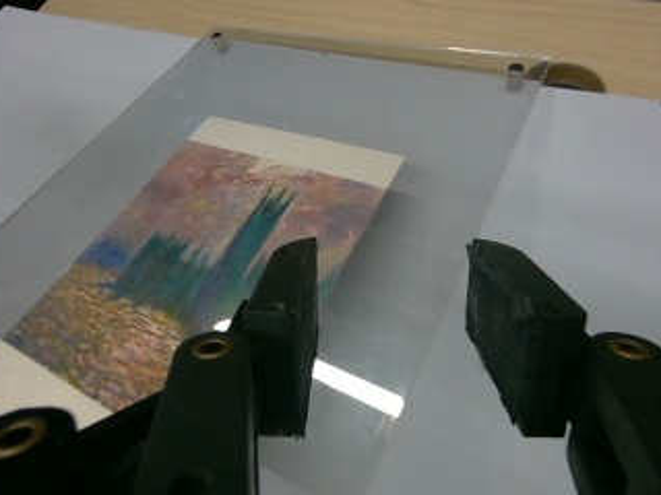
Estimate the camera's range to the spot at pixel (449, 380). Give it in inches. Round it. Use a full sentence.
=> From the lens, the spot at pixel (449, 380) is about 8 inches away.
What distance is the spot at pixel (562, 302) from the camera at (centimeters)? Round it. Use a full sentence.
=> Looking through the camera, the spot at pixel (562, 302) is about 7 centimeters away.
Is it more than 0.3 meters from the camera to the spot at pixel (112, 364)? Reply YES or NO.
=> NO
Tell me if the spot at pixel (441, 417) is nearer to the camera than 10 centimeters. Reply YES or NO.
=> NO
